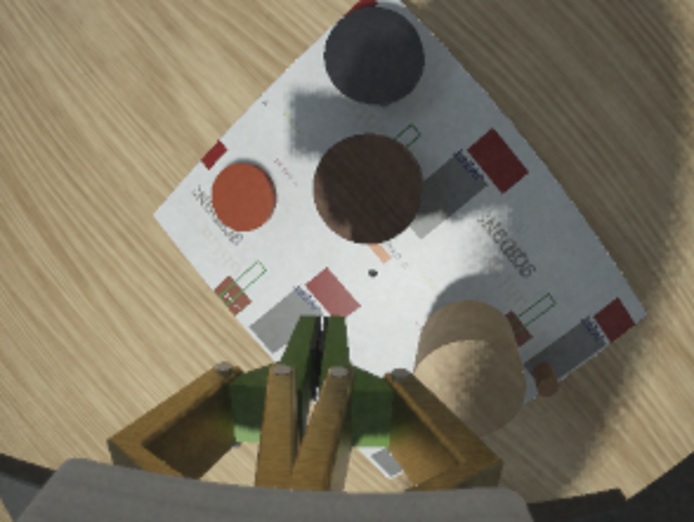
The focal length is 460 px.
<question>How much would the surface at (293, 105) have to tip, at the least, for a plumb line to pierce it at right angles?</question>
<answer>0 degrees.</answer>
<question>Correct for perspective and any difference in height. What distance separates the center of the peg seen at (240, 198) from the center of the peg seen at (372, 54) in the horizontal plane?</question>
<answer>3.8 inches.</answer>
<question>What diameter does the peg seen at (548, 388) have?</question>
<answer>0.4 inches.</answer>
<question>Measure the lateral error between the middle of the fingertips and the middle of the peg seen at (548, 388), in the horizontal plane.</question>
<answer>4.3 inches.</answer>
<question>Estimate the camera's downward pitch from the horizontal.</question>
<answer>69 degrees.</answer>
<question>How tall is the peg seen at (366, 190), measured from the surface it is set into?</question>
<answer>0.6 inches.</answer>
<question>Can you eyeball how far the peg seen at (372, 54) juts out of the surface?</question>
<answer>0.6 inches.</answer>
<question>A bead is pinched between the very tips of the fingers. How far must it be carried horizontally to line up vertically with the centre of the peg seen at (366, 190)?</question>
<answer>1.7 inches.</answer>
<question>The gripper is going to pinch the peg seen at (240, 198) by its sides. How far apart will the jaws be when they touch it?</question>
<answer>1.4 inches.</answer>
